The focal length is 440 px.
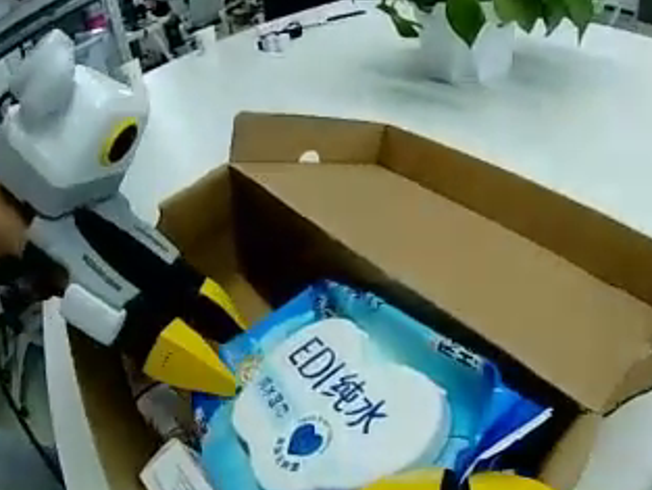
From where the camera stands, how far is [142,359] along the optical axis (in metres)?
0.201

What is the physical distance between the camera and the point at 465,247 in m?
0.249

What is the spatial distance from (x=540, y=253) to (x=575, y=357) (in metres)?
0.130

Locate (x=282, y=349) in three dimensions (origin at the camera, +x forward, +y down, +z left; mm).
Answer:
(204, 48, 22)

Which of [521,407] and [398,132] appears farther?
[398,132]

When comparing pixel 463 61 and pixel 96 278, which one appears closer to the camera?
pixel 96 278

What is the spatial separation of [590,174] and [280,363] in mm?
335

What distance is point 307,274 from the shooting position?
0.878 ft

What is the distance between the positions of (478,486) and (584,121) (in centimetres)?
48.3

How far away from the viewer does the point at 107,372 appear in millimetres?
244

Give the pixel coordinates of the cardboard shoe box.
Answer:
(475, 274)

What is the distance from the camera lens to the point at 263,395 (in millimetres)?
185

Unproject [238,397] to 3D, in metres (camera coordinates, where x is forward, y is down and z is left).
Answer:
(0.196, 0.069, 0.044)

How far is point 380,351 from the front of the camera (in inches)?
6.79

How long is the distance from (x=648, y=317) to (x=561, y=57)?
0.616 metres

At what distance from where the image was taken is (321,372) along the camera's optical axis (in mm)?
178

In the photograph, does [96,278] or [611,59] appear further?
[611,59]

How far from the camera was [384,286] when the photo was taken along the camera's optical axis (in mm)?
198

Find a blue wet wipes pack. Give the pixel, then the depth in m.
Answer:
(332,418), 0.153 m
